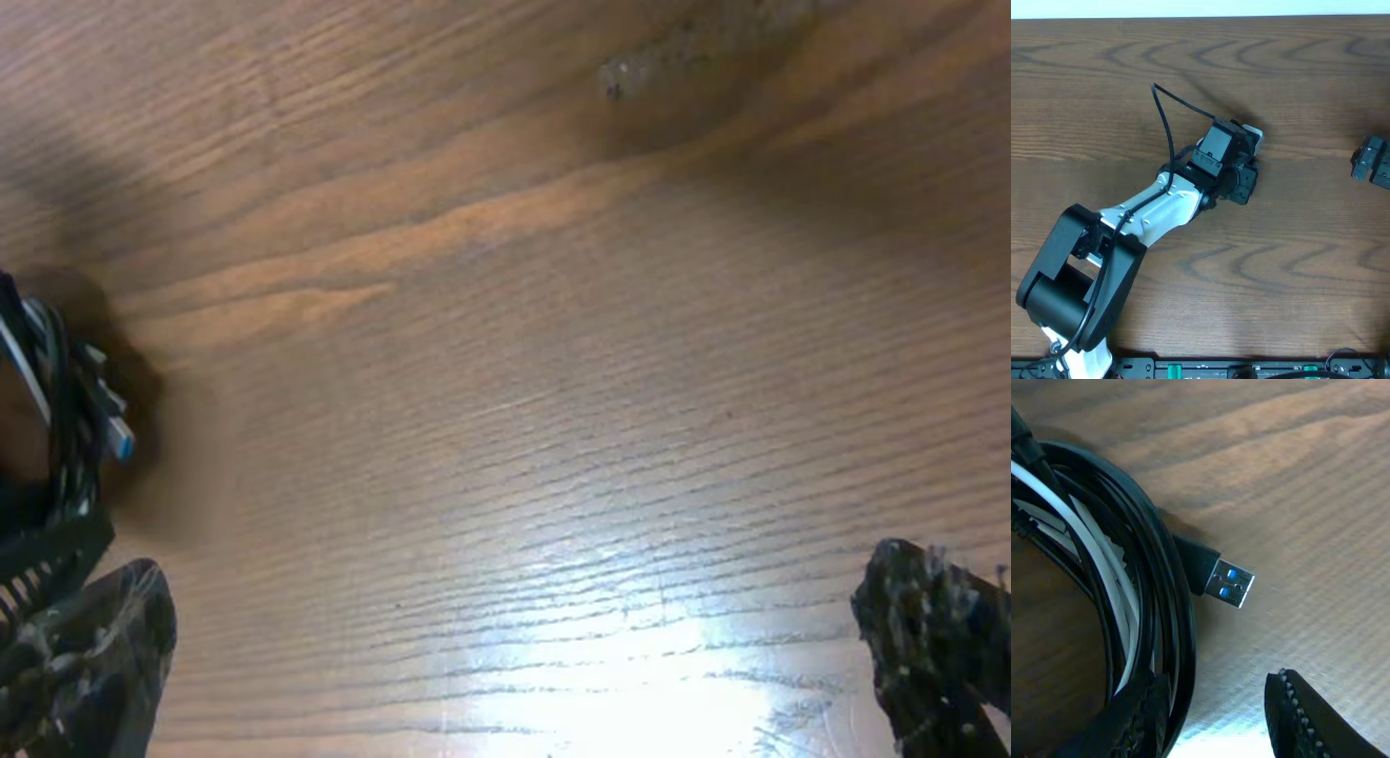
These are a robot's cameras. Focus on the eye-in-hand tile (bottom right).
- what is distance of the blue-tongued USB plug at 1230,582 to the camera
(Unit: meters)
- 0.121 m
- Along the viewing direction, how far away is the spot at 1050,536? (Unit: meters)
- 0.116 m
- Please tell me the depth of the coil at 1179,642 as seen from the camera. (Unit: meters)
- 0.105 m
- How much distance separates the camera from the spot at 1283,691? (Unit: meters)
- 0.078 m
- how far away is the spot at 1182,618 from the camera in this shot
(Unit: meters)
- 0.105 m
